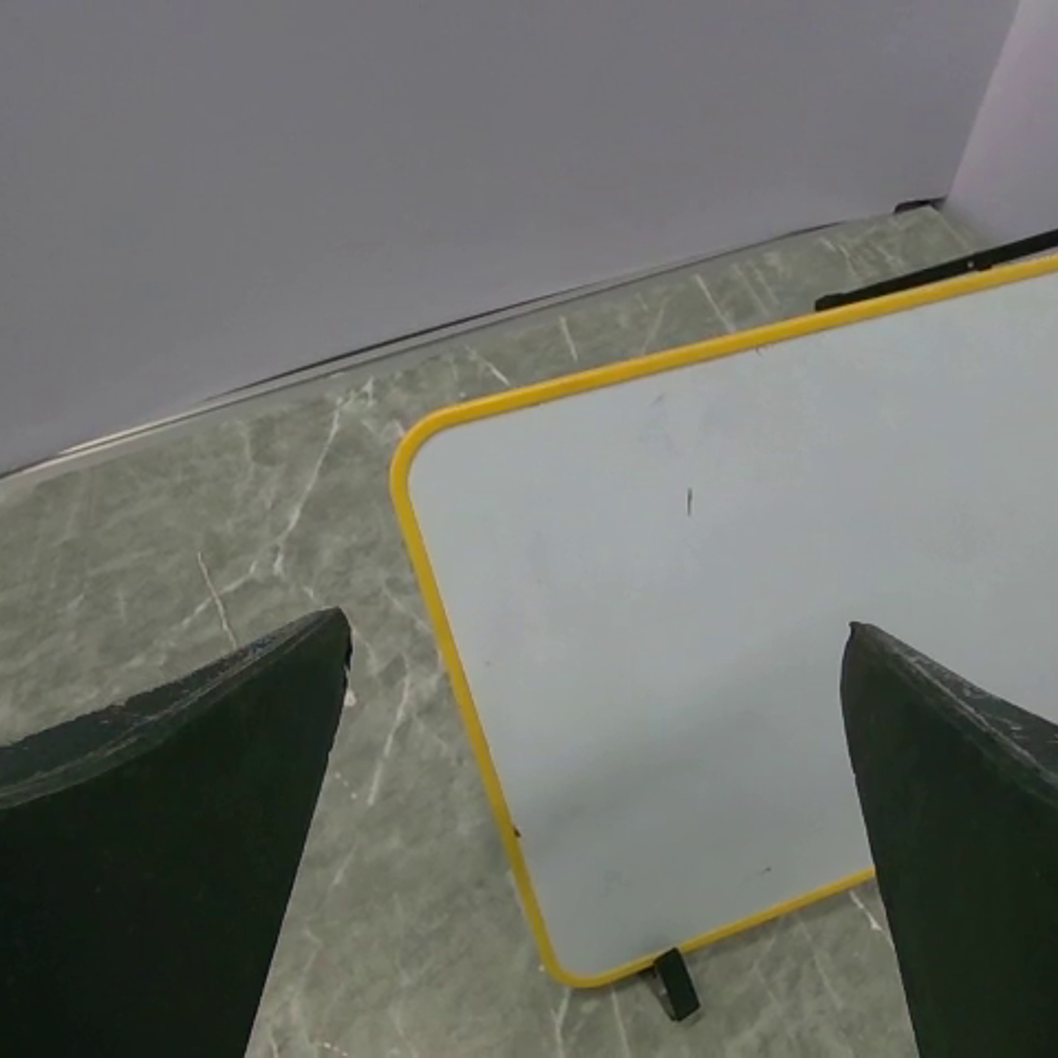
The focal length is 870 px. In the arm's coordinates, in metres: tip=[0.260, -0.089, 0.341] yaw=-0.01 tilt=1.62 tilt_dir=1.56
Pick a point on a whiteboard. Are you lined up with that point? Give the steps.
Whiteboard: at (653, 541)
Going straight down, the gripper lands: below the picture
Gap right in the picture ≈ 0.021 m
Gap up in the picture ≈ 0.130 m
Picture right, in the arm's axes = (cos(yaw), sin(yaw)) = (cos(-0.01), sin(-0.01)) = (1.000, -0.010)
Picture up, in the arm's axes = (-sin(yaw), cos(yaw)) = (0.010, 1.000)
Move = gap right * picture right + gap up * picture up = 0.021 * (1.000, -0.010) + 0.130 * (0.010, 1.000) = (0.022, 0.130) m
New position = tip + move = (0.260, -0.089) + (0.022, 0.130) = (0.282, 0.041) m
Length of the move = sqrt(0.022^2 + 0.130^2) = 0.132 m
Lined up (within 0.02 m)? 0.132 >= 0.02, so no
